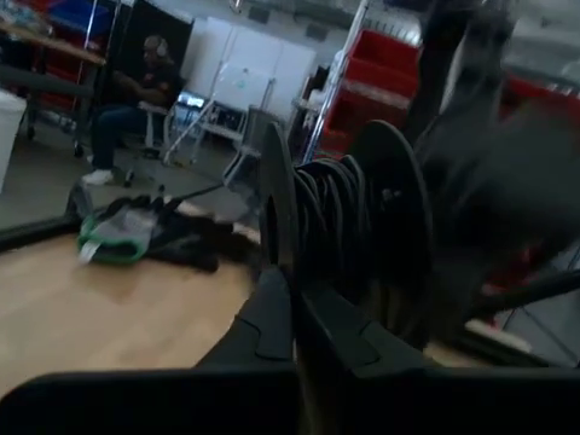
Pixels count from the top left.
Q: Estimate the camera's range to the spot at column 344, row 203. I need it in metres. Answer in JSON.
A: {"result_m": 0.12}
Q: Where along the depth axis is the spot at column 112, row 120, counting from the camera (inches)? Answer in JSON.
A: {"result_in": 129}
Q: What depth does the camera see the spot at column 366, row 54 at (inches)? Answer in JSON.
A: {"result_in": 72}
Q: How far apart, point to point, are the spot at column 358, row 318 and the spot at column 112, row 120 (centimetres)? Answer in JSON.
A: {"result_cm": 367}
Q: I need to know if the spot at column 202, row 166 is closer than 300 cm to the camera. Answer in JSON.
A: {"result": false}
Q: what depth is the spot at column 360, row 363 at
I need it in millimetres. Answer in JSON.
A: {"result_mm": 61}
